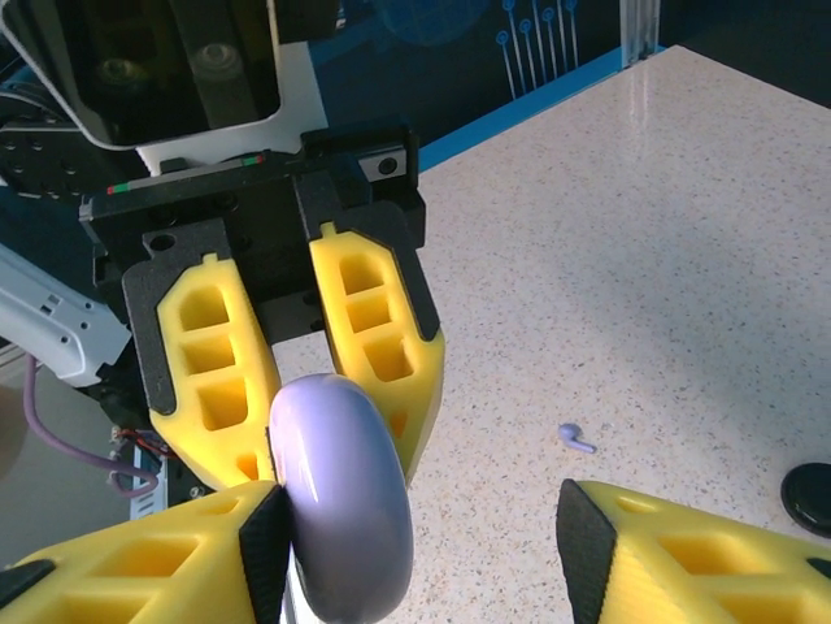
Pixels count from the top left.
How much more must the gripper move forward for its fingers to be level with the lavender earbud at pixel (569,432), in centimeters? 26.8
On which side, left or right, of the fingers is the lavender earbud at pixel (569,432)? right
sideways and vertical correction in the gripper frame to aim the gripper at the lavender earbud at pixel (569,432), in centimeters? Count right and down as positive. [12.3, 20.0]
